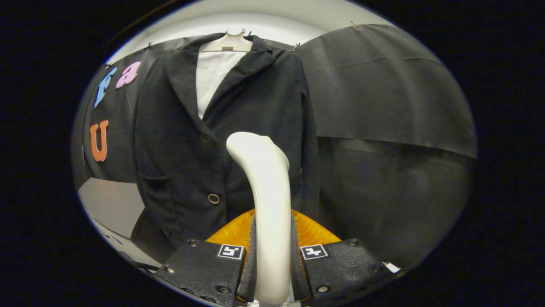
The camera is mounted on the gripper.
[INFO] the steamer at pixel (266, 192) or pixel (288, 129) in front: steamer at pixel (266, 192)
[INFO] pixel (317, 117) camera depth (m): 0.583
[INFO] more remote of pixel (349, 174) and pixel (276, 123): pixel (349, 174)
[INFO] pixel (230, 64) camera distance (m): 0.207
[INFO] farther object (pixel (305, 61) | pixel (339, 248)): pixel (305, 61)
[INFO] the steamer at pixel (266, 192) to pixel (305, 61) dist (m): 0.872
